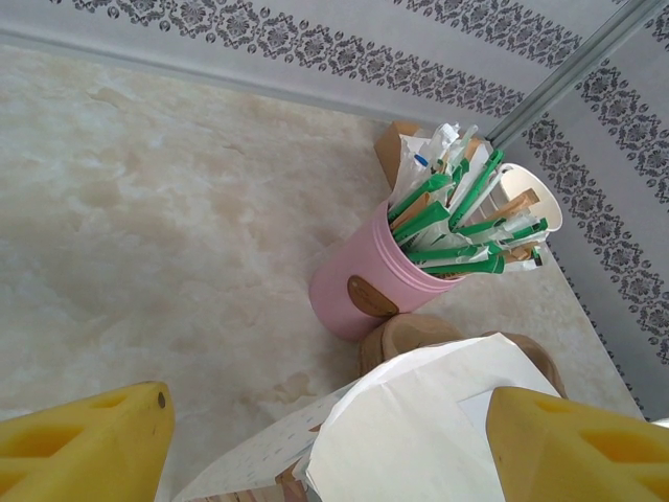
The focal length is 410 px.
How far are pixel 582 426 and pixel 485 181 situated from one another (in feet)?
1.14

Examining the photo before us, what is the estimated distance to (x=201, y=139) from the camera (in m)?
0.52

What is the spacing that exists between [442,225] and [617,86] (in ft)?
2.23

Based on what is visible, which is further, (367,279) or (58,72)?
(58,72)

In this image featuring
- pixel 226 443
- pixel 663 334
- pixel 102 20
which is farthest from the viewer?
pixel 663 334

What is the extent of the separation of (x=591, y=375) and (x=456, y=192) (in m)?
0.46

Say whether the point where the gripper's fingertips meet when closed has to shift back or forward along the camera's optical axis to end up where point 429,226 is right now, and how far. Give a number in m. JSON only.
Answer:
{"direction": "forward", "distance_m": 0.233}

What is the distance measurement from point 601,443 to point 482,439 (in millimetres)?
156

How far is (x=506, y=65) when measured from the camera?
764 mm

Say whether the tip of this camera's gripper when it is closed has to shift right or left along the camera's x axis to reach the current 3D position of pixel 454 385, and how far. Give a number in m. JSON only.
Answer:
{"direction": "right", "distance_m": 0.064}

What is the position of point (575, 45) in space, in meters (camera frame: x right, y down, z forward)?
(0.466, -0.393, 0.764)

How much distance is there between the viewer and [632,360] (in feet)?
2.38

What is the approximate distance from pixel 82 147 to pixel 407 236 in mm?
353

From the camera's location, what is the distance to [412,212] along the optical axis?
0.32 metres

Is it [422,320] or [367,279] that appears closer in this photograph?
[367,279]

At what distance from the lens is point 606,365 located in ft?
2.22

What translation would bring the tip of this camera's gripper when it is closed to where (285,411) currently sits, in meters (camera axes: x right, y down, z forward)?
(-0.041, 0.116, 0.298)

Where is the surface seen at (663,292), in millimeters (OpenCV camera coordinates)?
(569, 64, 689)

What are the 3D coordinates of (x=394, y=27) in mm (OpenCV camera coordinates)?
(103, -348, 627)

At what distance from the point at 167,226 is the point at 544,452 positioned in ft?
1.38

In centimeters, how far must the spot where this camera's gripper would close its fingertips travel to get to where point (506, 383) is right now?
13.0

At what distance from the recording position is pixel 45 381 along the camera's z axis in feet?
1.04

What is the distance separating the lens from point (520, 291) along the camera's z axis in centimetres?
67.0

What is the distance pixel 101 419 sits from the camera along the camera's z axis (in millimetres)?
72

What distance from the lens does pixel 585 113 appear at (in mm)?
790

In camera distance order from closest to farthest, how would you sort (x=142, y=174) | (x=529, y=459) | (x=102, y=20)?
(x=529, y=459), (x=142, y=174), (x=102, y=20)

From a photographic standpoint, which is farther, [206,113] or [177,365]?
[206,113]
